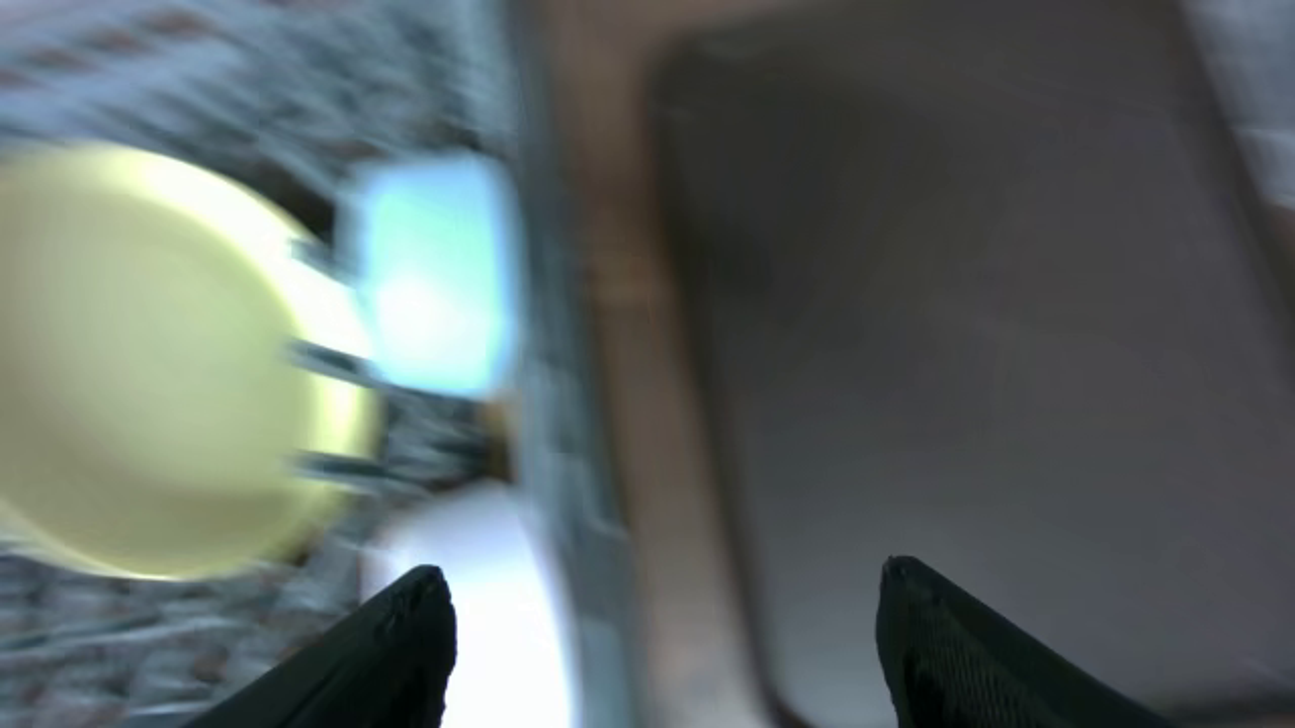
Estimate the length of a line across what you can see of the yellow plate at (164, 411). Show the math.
Real size ~ 17.6 cm
Edge pixels: (189, 166), (189, 577)
Size in the image = 577 - 166 = 411 px
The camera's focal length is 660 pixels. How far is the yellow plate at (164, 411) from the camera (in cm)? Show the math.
Distance = focal length * real size / size in the image = 660 * 17.6 / 411 = 28.3 cm
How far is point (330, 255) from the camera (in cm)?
32.3
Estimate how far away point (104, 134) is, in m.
0.417
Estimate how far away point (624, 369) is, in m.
0.372
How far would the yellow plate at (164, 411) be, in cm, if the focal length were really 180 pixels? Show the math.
Distance = focal length * real size / size in the image = 180 * 17.6 / 411 = 7.7 cm
